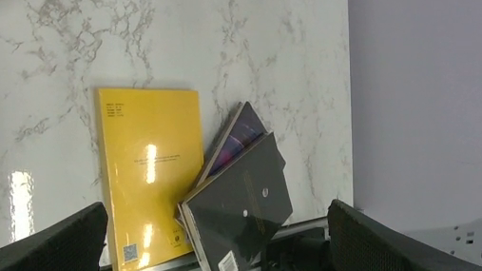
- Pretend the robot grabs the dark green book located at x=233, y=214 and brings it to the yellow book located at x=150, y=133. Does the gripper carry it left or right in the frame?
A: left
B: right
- A
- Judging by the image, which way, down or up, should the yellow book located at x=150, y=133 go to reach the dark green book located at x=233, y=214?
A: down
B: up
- A
